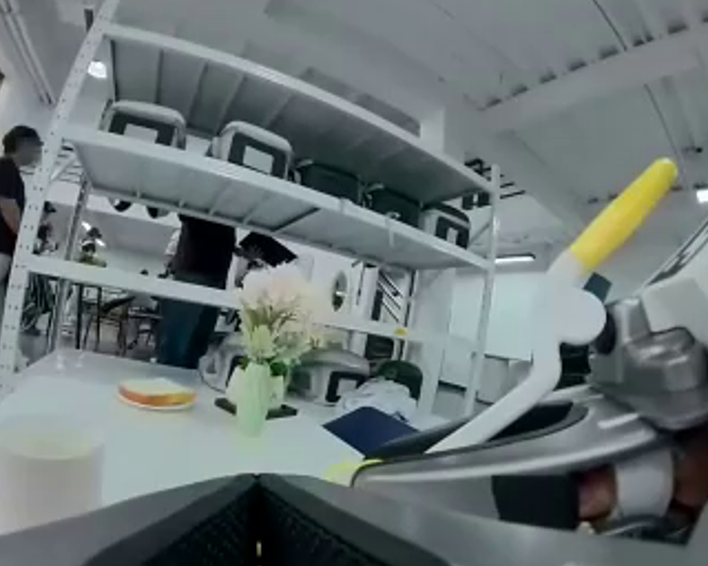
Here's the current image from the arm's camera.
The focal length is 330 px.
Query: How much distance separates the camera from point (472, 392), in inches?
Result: I'd say 67.3 in.
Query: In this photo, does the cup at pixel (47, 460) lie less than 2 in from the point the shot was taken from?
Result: no
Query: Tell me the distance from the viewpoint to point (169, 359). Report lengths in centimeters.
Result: About 146.7 cm.
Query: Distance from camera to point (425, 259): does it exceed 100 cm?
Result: yes
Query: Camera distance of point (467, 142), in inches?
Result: 100.3 in from the camera.
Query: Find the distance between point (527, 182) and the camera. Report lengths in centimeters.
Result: Roughly 303.9 cm from the viewpoint.
